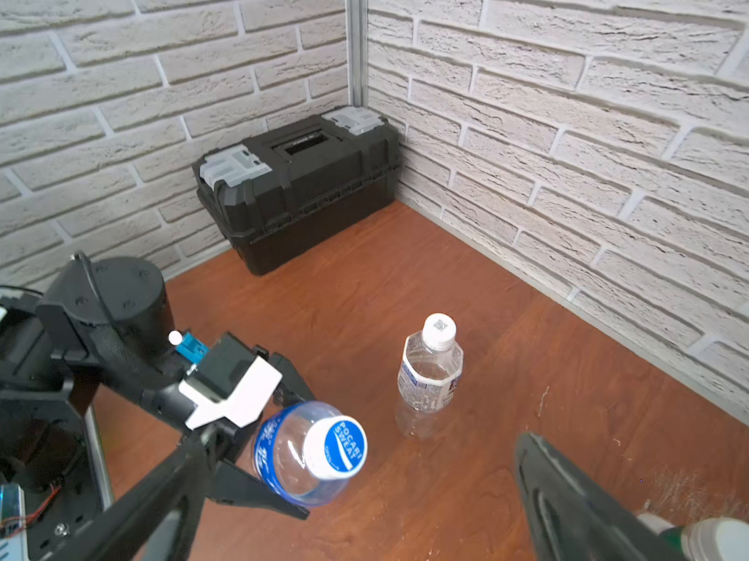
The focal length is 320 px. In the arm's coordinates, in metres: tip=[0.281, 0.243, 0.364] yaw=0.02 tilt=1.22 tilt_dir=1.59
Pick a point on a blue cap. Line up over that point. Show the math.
Blue cap: pixel (339, 447)
Going straight down, the gripper lands at: (365, 559)
Offset right in the image ≈ -0.015 m
Offset up in the image ≈ 0.023 m
Image right, in the arm's axes = (cos(yaw), sin(yaw)) = (cos(0.02), sin(0.02)) = (1.000, 0.020)
Image up, in the arm's axes = (-sin(yaw), cos(yaw)) = (-0.020, 1.000)
Move = offset right * image right + offset up * image up = -0.015 * (1.000, 0.020) + 0.023 * (-0.020, 1.000) = (-0.015, 0.023) m
New position = tip + move = (0.281, 0.243) + (-0.015, 0.023) = (0.266, 0.266) m
Distance to move = sqrt((-0.015)^2 + 0.023^2) = 0.027 m
Lined up already (within 0.02 m)? 0.027 >= 0.02, so no
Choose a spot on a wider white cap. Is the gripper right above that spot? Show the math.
Wider white cap: pixel (728, 536)
Going straight down, the gripper lands at: (365, 559)
Offset right in the image ≈ 0.247 m
Offset up in the image ≈ 0.001 m
Image right, in the arm's axes = (cos(yaw), sin(yaw)) = (cos(0.02), sin(0.02)) = (1.000, 0.020)
Image up, in the arm's axes = (-sin(yaw), cos(yaw)) = (-0.020, 1.000)
Move = offset right * image right + offset up * image up = 0.247 * (1.000, 0.020) + 0.001 * (-0.020, 1.000) = (0.247, 0.006) m
New position = tip + move = (0.281, 0.243) + (0.247, 0.006) = (0.528, 0.249) m
Distance to move = sqrt(0.247^2 + 0.006^2) = 0.247 m
Lined up (within 0.02 m)? 0.247 >= 0.02, so no
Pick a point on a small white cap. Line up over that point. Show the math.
Small white cap: pixel (438, 330)
Going straight down, the gripper lands at: (365, 559)
Offset right in the image ≈ 0.066 m
Offset up in the image ≈ 0.141 m
Image right, in the arm's axes = (cos(yaw), sin(yaw)) = (cos(0.02), sin(0.02)) = (1.000, 0.020)
Image up, in the arm's axes = (-sin(yaw), cos(yaw)) = (-0.020, 1.000)
Move = offset right * image right + offset up * image up = 0.066 * (1.000, 0.020) + 0.141 * (-0.020, 1.000) = (0.063, 0.142) m
New position = tip + move = (0.281, 0.243) + (0.063, 0.142) = (0.344, 0.385) m
Distance to move = sqrt(0.063^2 + 0.142^2) = 0.155 m
Lined up already (within 0.02 m)? 0.155 >= 0.02, so no
